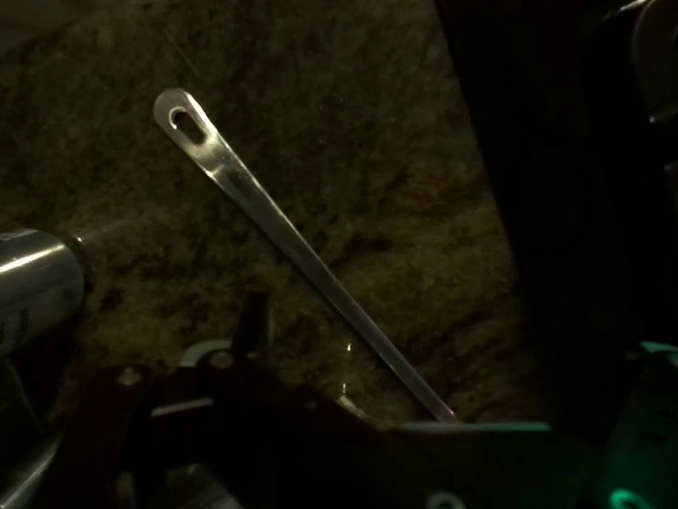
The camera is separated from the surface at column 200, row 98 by 264 mm.
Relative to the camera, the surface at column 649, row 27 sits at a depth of 225 mm.
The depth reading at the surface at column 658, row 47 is 226 mm.
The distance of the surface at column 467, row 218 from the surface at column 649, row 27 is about 110 mm.
